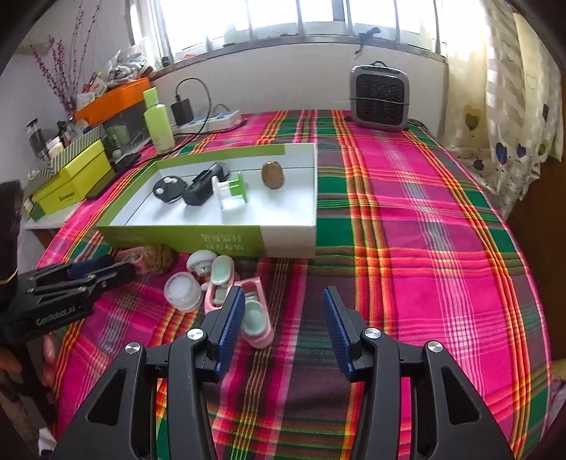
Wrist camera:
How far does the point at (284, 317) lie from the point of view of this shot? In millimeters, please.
139
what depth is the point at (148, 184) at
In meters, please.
0.27
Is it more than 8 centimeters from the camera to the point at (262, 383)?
yes
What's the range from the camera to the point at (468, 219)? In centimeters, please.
17
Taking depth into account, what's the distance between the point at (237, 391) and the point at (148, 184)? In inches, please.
11
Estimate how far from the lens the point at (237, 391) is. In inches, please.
4
